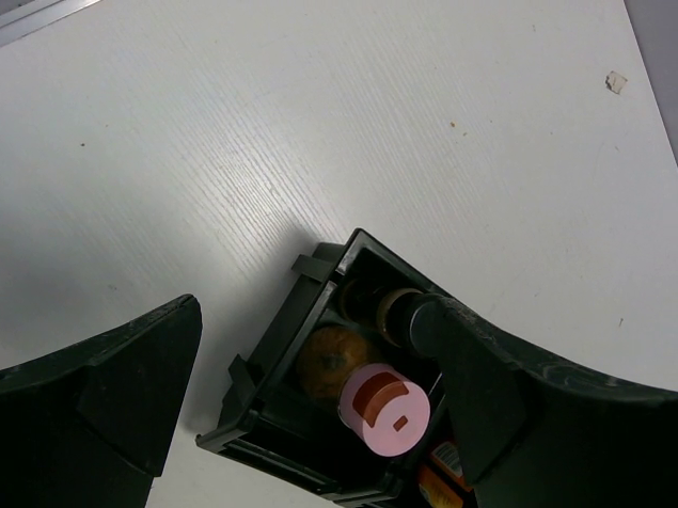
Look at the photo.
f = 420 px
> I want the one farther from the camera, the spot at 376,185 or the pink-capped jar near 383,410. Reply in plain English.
It's the spot at 376,185.
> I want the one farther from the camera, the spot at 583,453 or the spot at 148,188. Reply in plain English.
It's the spot at 148,188.
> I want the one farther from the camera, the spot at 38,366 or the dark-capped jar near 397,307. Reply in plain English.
It's the dark-capped jar near 397,307.
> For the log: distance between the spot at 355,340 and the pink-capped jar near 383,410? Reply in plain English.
Best guess: 2.3 in.
